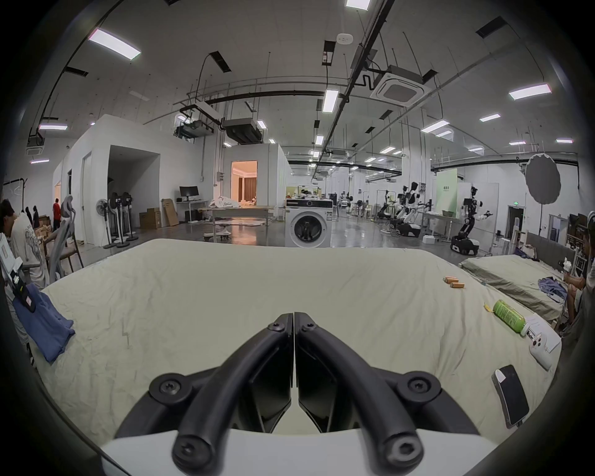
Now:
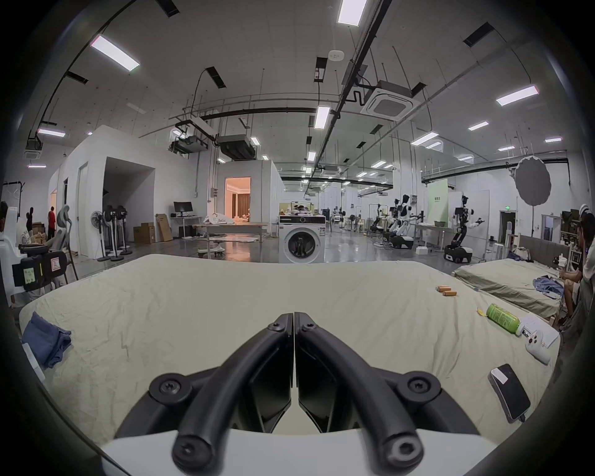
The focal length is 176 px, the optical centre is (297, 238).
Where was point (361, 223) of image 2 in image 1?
[368, 209]
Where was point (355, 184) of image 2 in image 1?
[363, 169]
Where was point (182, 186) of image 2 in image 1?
[187, 170]
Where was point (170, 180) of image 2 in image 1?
[176, 165]
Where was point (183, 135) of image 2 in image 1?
[188, 120]
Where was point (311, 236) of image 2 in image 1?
[318, 220]
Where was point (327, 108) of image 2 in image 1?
[336, 91]
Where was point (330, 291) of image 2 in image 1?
[336, 277]
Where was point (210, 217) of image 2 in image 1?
[216, 201]
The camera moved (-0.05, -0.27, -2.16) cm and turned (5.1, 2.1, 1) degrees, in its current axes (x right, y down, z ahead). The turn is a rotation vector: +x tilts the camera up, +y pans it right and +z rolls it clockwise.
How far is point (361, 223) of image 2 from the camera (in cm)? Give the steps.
In image 1: (368, 209)
Lens distortion: small
Without the rotation = (368, 209) rotated by (-5.1, -2.1, -1) degrees = (360, 224)
Disparity in x = 360 - 361 = -1 px, too small to triangulate
Depth: about 783.9 cm
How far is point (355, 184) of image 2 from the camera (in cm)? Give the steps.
In image 1: (363, 169)
Lens distortion: too large to triangulate
Depth: about 794.1 cm
